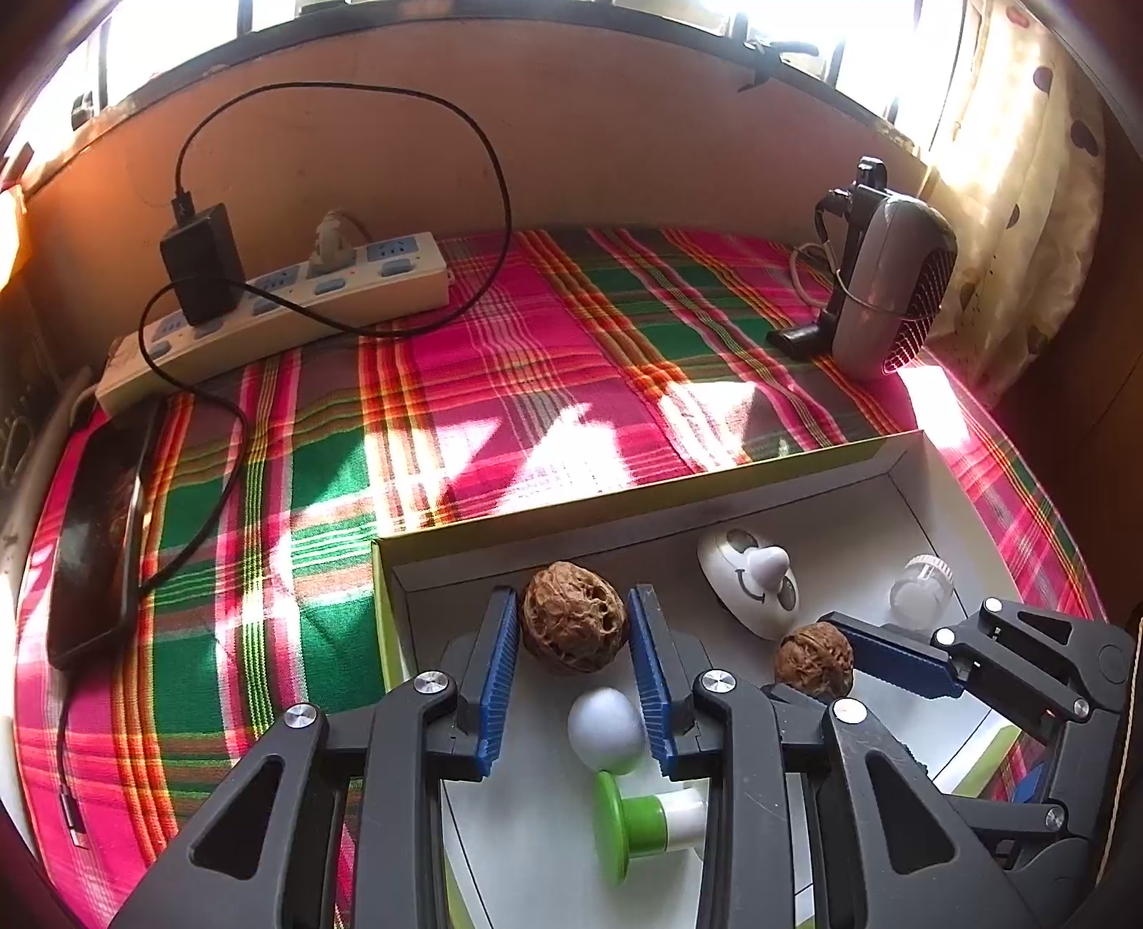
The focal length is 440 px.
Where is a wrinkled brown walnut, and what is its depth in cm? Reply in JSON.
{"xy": [573, 627], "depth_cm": 10.5}
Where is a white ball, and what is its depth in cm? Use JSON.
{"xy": [605, 727], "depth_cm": 9.6}
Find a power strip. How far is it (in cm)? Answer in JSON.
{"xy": [394, 279], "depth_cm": 21.5}
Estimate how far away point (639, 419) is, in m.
0.197
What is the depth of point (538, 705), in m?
0.118
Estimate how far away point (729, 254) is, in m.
0.354
